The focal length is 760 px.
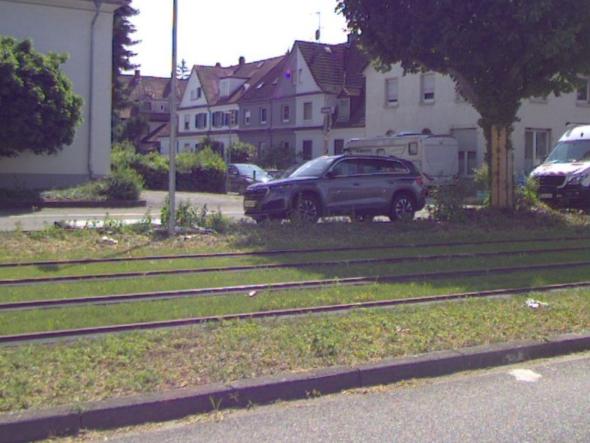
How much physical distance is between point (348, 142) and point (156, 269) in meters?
30.8

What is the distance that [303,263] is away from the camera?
10.4m

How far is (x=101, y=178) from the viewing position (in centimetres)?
2297

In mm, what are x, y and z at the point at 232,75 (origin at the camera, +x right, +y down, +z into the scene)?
(-5887, -13267, 70547)

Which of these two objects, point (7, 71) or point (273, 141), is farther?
point (273, 141)

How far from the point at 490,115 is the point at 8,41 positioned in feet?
43.6

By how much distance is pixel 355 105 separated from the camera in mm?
53383

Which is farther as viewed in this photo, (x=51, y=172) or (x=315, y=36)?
(x=315, y=36)

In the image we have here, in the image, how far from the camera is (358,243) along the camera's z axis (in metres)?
12.8

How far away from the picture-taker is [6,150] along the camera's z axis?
79.0ft

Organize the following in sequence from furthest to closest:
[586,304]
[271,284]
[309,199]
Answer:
1. [309,199]
2. [271,284]
3. [586,304]

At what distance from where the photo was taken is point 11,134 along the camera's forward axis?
21928 millimetres

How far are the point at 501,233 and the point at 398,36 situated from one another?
264 inches

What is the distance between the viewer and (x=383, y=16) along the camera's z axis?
1947 centimetres

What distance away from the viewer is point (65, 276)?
873cm

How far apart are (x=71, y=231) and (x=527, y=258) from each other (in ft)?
23.6

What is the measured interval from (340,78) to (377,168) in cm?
3713

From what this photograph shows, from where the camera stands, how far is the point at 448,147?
3593cm

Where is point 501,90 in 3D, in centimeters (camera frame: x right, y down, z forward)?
(546, -333, 2011)

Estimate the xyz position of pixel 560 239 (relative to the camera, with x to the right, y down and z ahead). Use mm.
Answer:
(4947, 290, 14480)

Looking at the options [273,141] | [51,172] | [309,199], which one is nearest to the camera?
[309,199]

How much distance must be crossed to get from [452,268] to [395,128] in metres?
26.2

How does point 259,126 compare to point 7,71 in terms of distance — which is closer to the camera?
point 7,71
